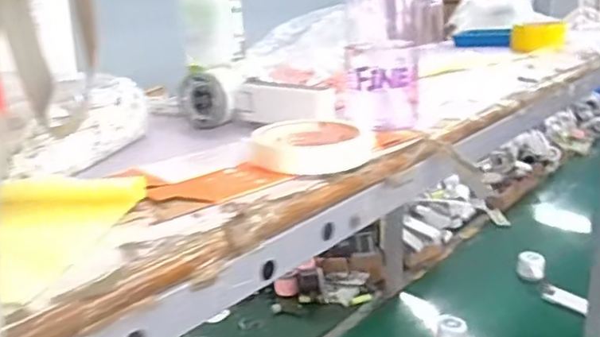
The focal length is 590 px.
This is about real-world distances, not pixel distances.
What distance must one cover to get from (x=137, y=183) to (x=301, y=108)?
8.51 inches

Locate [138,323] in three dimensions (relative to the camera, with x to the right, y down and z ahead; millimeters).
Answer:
(-85, 81, 309)

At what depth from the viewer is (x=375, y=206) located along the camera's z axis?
47.7 cm

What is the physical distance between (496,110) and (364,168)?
0.805 feet

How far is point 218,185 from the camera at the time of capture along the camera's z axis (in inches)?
16.68

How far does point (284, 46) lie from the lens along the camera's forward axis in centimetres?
73.4

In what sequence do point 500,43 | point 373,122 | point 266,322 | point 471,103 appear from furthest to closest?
point 266,322, point 500,43, point 471,103, point 373,122

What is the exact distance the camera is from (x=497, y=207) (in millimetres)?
1781

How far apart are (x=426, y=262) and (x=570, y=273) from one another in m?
0.533

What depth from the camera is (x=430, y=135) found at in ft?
1.765

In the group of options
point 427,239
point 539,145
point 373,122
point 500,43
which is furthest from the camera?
point 539,145

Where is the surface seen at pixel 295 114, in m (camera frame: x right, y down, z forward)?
(-0.004, -0.054, 0.577)

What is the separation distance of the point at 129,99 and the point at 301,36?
0.285m

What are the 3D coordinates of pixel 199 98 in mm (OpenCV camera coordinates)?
(-104, -73, 604)

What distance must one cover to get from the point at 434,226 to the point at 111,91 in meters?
1.203

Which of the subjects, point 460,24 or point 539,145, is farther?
point 539,145

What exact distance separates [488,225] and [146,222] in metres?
1.529

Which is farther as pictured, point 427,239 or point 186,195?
point 427,239

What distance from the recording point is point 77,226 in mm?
368

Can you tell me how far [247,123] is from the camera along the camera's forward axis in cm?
60.5

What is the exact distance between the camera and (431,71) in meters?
0.910

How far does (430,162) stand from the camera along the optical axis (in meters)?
0.527

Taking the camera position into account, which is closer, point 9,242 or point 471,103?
point 9,242
